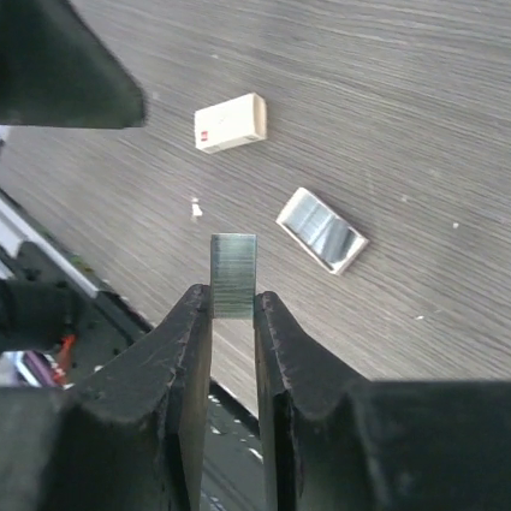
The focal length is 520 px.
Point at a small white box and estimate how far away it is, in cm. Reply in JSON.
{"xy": [229, 124], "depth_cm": 38.3}
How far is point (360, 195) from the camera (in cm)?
33.1
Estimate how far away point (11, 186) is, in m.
0.583
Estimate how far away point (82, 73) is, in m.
0.175
